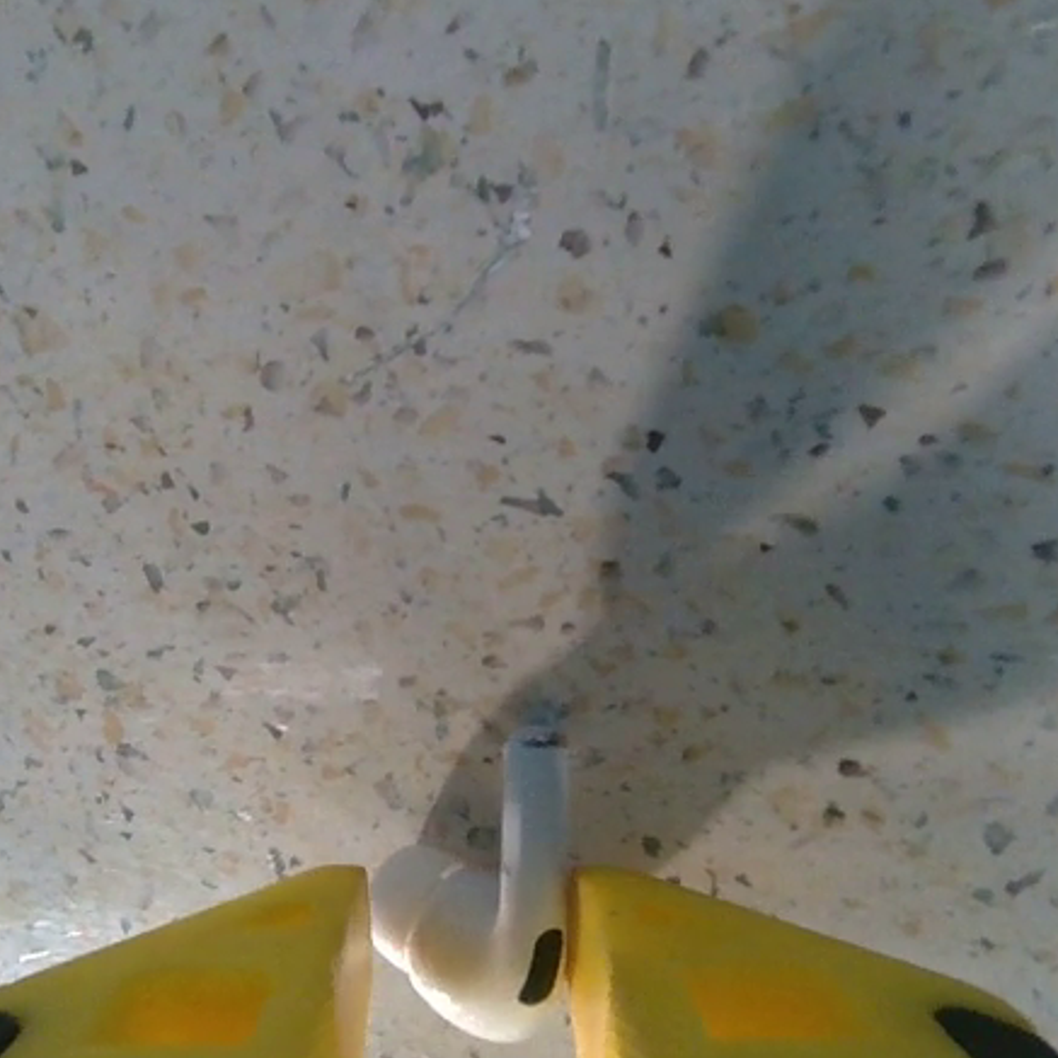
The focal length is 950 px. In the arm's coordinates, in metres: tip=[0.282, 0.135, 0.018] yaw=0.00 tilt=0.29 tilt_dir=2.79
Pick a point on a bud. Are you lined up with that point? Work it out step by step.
Bud: at (490, 938)
Where the gripper would land: (467, 913)
Error right in the picture ~ 0.002 m
Error up in the picture ~ -0.002 m
Picture right, in the arm's axes = (cos(yaw), sin(yaw)) = (cos(0.00), sin(0.00)) = (1.000, 0.000)
Picture up, in the arm's axes = (-sin(yaw), cos(yaw)) = (0.000, 1.000)
Move = error right * picture right + error up * picture up = 0.002 * (1.000, 0.000) + (-0.002) * (0.000, 1.000) = (0.002, -0.002) m
Target = tip + move = (0.282, 0.135) + (0.002, -0.002) = (0.284, 0.133) m
Distance to move = sqrt(0.002**2 + (-0.002)**2) = 0.003 m
Lined up (within 0.02 m)? 0.003 < 0.02, so yes
